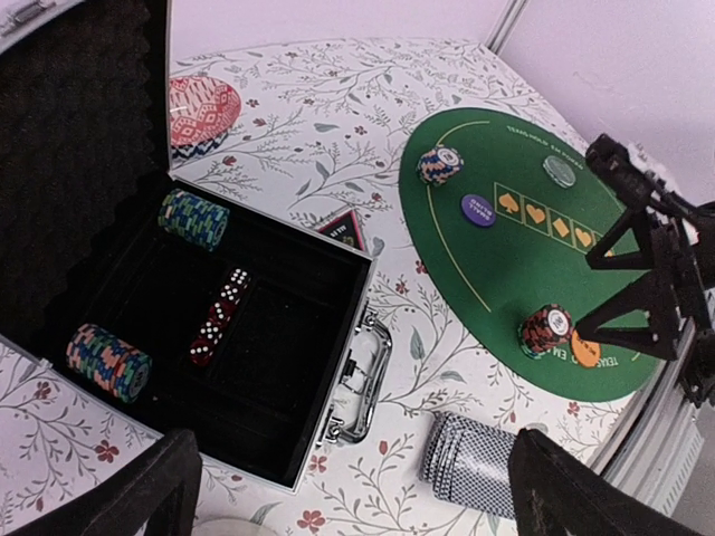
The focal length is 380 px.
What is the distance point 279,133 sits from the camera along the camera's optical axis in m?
0.42

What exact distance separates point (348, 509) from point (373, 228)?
0.27 meters

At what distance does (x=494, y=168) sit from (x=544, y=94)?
16.79 inches

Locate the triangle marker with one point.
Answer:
(342, 229)

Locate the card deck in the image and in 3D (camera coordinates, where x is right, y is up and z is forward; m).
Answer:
(475, 463), at (0.096, -0.160, 0.263)

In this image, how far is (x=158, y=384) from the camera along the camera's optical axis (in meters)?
0.25

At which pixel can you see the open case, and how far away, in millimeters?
[279, 447], 241 millimeters

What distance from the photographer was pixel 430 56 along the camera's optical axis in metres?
0.64

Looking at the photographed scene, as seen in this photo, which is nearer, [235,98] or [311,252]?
[311,252]

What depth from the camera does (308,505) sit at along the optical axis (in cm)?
24.4

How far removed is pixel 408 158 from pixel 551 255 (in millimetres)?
220

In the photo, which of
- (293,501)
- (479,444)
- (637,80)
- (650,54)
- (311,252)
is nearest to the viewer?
(293,501)

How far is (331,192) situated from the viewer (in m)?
0.40

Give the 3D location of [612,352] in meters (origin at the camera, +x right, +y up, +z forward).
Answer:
(0.320, -0.111, 0.389)

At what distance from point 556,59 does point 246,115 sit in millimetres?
686

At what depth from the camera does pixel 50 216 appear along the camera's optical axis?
0.602 ft

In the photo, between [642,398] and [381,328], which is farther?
[642,398]

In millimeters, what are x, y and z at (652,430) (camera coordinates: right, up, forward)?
(380, -214, 349)

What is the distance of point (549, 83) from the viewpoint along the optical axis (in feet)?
2.37

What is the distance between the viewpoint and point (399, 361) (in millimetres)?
322
